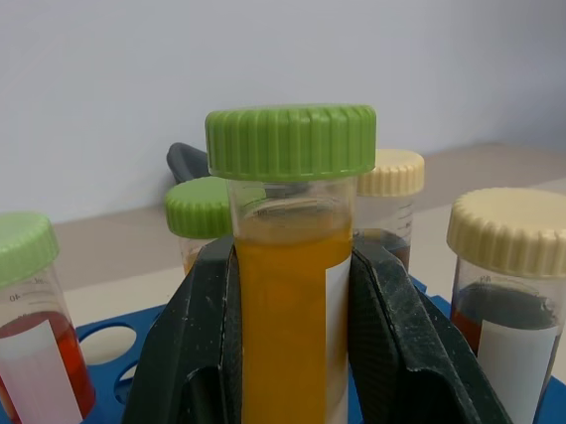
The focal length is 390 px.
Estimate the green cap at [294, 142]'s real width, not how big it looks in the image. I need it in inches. 0.5
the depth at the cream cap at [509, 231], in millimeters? 109
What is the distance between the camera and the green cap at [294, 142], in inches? 2.6
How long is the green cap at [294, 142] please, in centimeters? 3.2
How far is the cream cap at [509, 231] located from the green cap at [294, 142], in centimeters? 8.0
